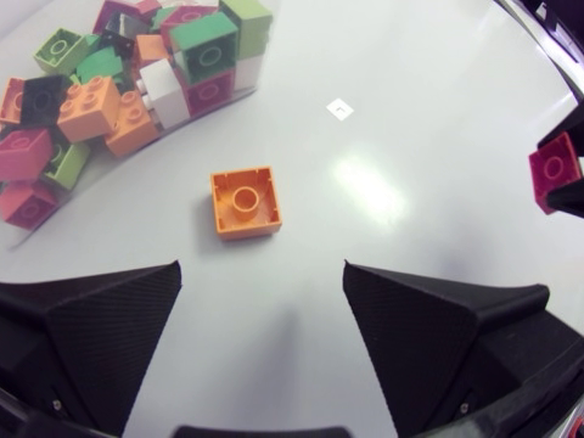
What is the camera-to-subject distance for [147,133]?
0.142m

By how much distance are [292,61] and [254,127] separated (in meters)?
0.073

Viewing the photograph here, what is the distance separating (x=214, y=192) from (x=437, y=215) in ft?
0.482

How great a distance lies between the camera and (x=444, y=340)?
0.174 feet

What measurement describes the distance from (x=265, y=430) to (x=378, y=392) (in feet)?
0.226

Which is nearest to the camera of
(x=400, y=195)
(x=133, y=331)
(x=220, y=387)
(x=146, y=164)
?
(x=133, y=331)

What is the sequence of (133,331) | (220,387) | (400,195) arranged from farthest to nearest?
(400,195)
(220,387)
(133,331)

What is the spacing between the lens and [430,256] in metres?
0.165

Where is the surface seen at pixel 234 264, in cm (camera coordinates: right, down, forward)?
(-3.1, 2.5, 14.6)

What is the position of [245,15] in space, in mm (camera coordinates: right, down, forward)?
(-21, -101, 108)

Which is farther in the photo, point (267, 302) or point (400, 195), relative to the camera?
point (400, 195)

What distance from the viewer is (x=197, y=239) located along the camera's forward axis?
0.480 ft

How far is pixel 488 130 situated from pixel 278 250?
9.27 inches

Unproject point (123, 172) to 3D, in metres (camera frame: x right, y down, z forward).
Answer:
(-0.106, -0.028, 0.149)

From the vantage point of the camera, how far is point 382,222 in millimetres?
166

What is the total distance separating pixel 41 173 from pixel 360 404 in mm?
219

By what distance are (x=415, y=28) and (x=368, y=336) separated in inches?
12.83

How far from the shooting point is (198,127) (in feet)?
0.541

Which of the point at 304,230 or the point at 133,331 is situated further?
the point at 304,230

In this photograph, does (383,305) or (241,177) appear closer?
(383,305)

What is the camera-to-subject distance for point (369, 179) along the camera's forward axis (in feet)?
0.568

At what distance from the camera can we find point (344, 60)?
7.99 inches

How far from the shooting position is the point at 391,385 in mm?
72
